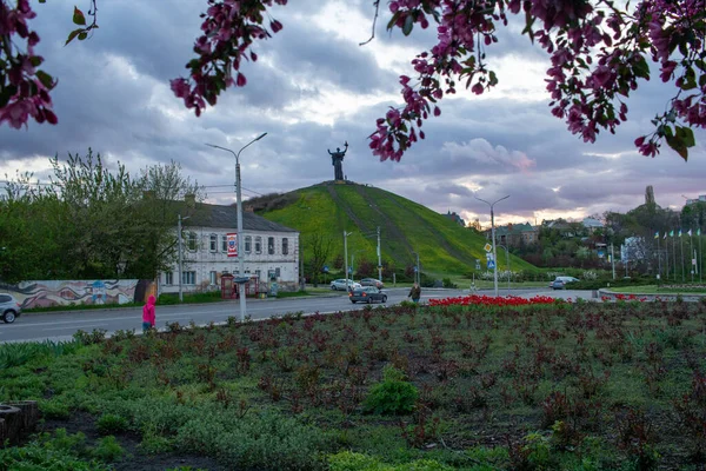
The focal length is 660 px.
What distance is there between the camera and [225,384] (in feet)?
33.4

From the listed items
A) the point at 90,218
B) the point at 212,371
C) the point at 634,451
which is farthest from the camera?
the point at 90,218

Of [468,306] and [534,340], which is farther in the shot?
[468,306]

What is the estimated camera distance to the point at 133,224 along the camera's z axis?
154 feet

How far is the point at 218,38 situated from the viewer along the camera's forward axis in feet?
12.4

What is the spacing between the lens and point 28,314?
37.3 metres

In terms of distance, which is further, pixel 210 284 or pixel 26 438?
pixel 210 284

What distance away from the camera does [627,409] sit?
7.69 meters

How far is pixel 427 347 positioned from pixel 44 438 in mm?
8827

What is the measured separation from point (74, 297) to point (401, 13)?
141ft

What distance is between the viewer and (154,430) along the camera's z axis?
23.5 ft

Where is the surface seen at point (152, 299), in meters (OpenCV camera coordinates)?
(-5.69, 1.82, 18.75)

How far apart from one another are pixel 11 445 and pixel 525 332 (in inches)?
473

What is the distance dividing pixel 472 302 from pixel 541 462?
20.5m

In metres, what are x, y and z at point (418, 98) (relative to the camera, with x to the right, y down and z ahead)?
(0.50, -1.06, 5.10)

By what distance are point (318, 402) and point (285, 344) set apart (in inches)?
278

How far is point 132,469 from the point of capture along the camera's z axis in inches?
236

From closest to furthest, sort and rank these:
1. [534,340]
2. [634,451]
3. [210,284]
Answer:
[634,451]
[534,340]
[210,284]

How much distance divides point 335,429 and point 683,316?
15.2 m

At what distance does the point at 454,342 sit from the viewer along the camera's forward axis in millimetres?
14430

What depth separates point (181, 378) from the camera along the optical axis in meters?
10.9

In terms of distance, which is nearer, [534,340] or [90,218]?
[534,340]

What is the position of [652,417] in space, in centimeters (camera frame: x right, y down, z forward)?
(330, 201, 729)
